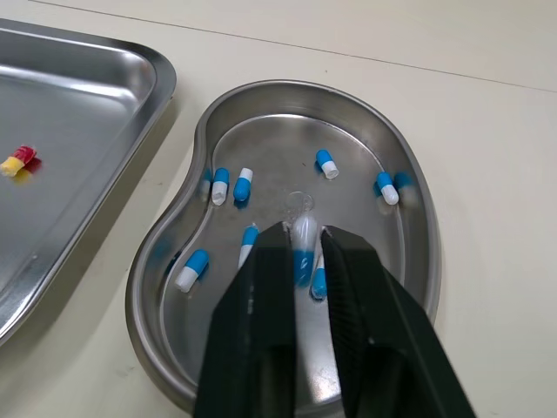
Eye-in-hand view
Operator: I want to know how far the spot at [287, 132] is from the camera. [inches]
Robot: About 8 inches.
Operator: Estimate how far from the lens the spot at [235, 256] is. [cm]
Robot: Depth: 15 centimeters.
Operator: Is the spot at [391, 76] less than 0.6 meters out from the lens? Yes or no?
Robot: Yes.
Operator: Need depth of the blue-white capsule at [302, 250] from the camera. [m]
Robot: About 0.15 meters.
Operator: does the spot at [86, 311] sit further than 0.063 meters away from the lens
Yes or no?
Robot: Yes.
